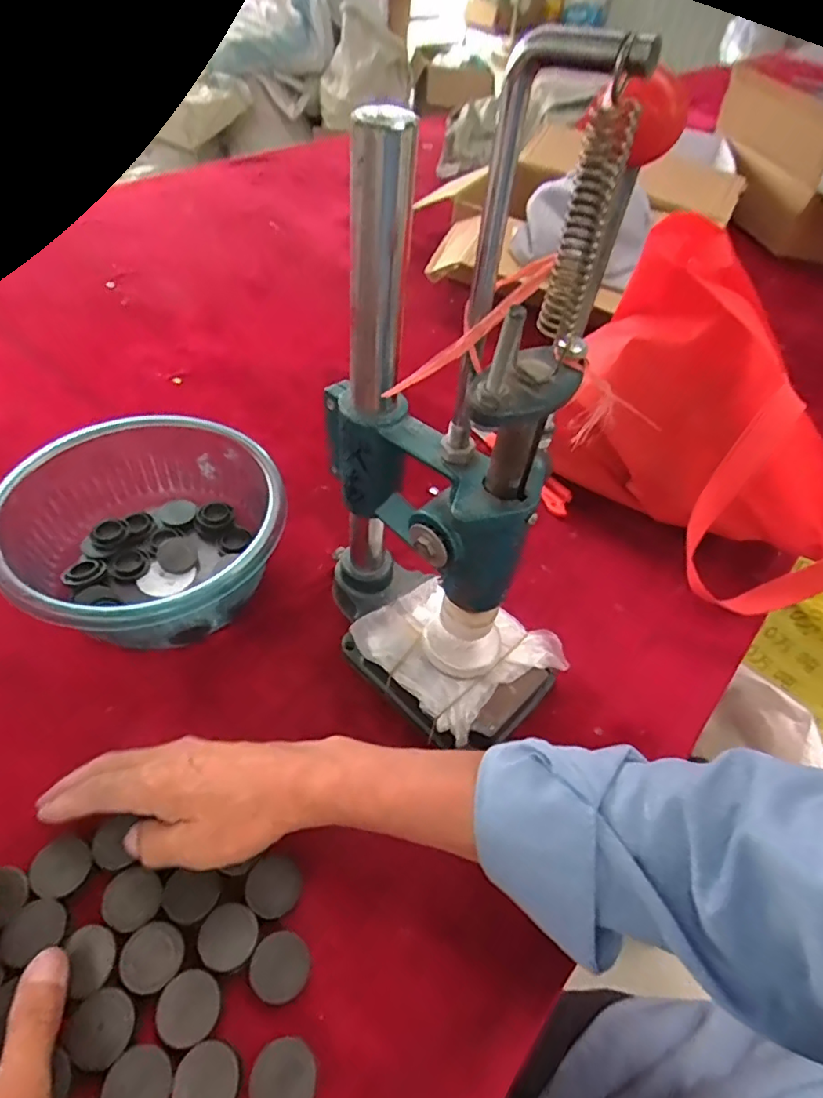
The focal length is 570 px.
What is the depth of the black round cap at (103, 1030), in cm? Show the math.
Edge pixels: (100, 989), (100, 1073)
Actual span ≈ 4.3 cm
Span in the image = 1073 - 989 = 84 px
Depth = focal length * actual span / span in the image = 570 * 4.3 / 84 = 29.2 cm
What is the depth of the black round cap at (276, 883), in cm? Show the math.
Edge pixels: (273, 854), (273, 921)
Actual span ≈ 4.1 cm
Span in the image = 921 - 854 = 67 px
Depth = focal length * actual span / span in the image = 570 * 4.1 / 67 = 34.9 cm
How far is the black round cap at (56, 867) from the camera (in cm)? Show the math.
Edge pixels: (29, 867), (91, 867)
Actual span ≈ 3.8 cm
Span in the image = 91 - 29 = 62 px
Depth = focal length * actual span / span in the image = 570 * 3.8 / 62 = 34.9 cm
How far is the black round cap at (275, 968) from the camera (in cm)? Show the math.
Edge pixels: (280, 930), (280, 1006)
Actual span ≈ 4.3 cm
Span in the image = 1006 - 930 = 76 px
Depth = focal length * actual span / span in the image = 570 * 4.3 / 76 = 32.2 cm
